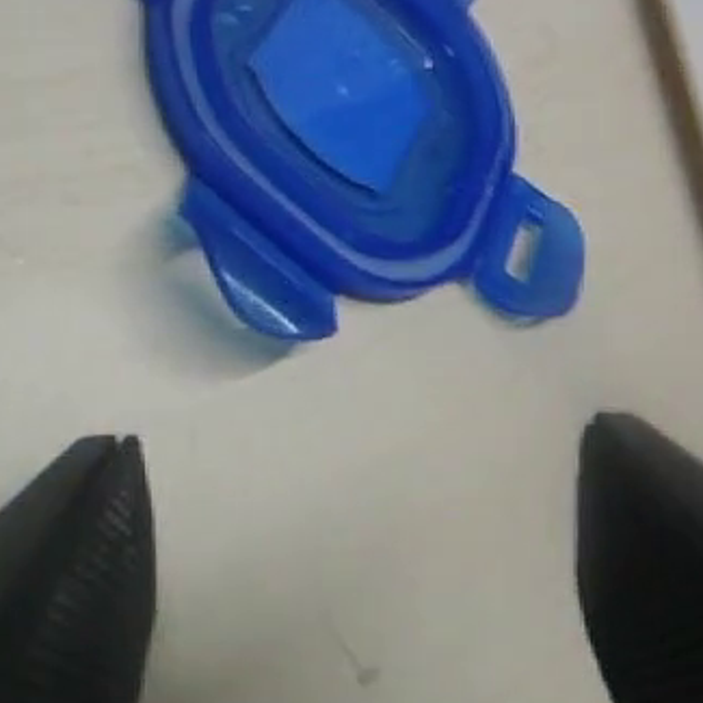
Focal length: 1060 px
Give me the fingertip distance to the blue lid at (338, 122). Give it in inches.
approx. 4.2 in
